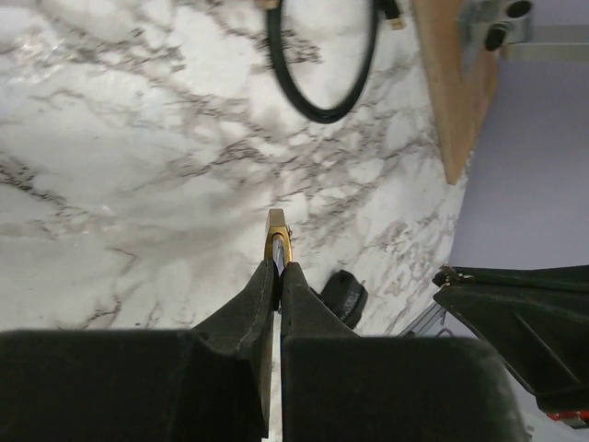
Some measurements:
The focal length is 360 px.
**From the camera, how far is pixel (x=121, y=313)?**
Roughly 19.5 cm

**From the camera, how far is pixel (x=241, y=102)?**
Roughly 22.3 cm

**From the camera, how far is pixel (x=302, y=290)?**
Roughly 11.0 cm

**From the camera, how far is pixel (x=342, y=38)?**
Roughly 28.6 cm

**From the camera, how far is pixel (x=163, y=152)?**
Roughly 19.0 cm

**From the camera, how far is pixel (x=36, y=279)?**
Roughly 15.8 cm

